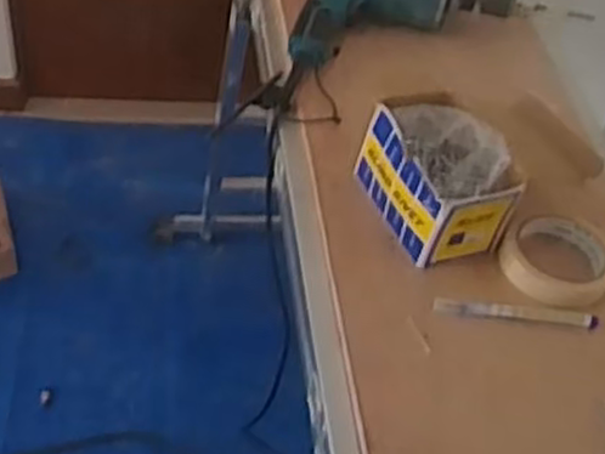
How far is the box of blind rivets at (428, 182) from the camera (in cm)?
81.7
